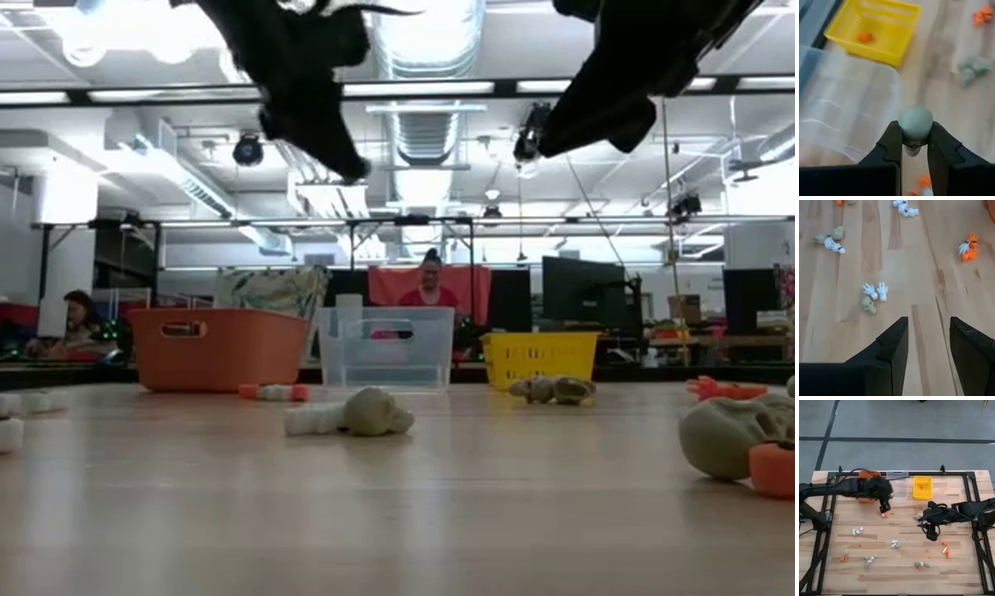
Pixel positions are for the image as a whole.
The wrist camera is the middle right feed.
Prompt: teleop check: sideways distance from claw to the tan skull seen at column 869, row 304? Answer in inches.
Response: left by 3

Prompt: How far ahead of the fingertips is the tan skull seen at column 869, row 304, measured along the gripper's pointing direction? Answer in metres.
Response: 0.17

